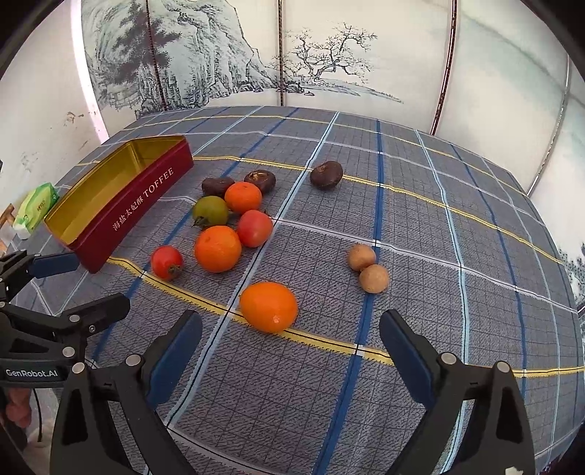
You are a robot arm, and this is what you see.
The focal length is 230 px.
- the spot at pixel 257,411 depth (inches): 4.8
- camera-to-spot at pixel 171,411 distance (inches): 4.5
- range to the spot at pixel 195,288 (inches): 7.2
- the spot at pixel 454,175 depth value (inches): 12.4
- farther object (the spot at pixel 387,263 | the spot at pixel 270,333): spot at pixel 387,263
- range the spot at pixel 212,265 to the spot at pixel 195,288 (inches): 1.2
